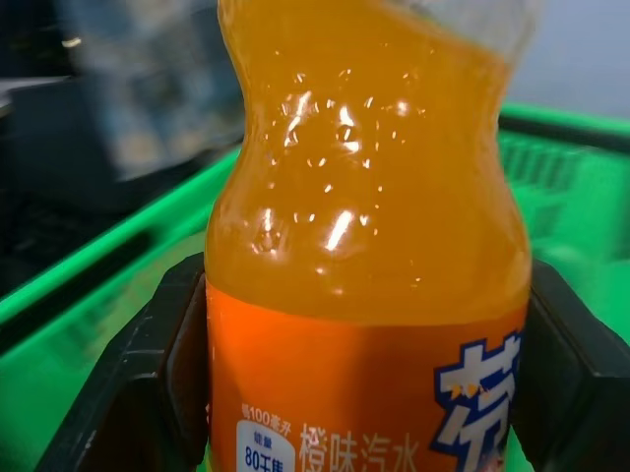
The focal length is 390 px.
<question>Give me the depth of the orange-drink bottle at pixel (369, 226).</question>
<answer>~5.9 cm</answer>
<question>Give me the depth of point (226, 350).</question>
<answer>~6.3 cm</answer>
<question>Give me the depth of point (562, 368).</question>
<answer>~6.2 cm</answer>
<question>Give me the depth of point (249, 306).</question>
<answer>~6.0 cm</answer>
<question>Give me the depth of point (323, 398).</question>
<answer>~5.7 cm</answer>
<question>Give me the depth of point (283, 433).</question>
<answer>~5.9 cm</answer>
